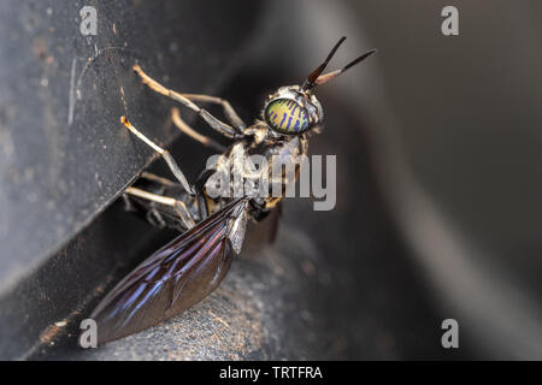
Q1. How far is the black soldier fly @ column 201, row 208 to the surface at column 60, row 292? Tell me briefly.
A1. Around 1.4 centimetres.

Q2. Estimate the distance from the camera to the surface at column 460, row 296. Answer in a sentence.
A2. The depth is 6.0 centimetres.

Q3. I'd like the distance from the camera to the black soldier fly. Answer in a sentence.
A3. I'd estimate 5.3 centimetres.

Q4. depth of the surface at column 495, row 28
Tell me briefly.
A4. Maybe 5.9 centimetres.

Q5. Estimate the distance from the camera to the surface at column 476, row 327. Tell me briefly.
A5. 5.9 centimetres or so.

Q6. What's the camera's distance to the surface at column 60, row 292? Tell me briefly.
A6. 4.1 centimetres.

